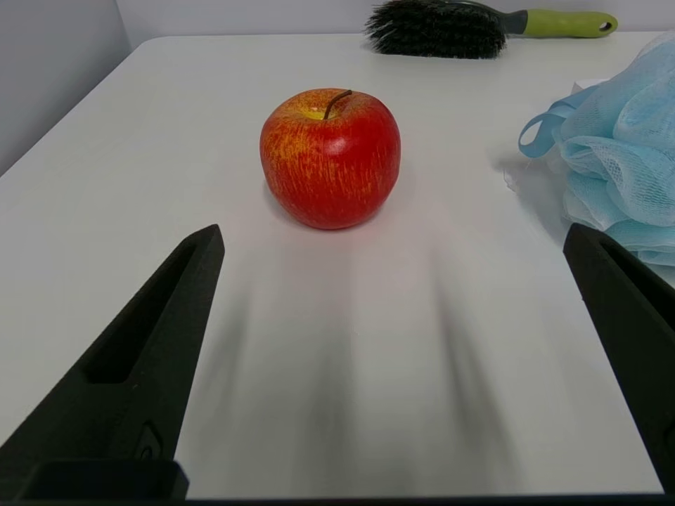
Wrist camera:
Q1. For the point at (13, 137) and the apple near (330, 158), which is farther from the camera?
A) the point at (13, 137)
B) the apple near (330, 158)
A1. A

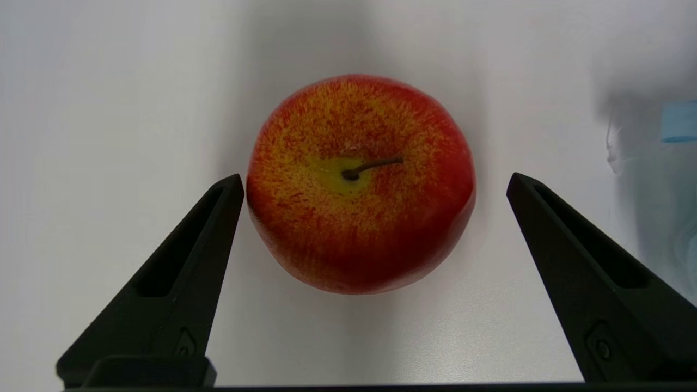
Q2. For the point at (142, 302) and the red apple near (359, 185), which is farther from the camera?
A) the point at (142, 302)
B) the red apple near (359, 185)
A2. B

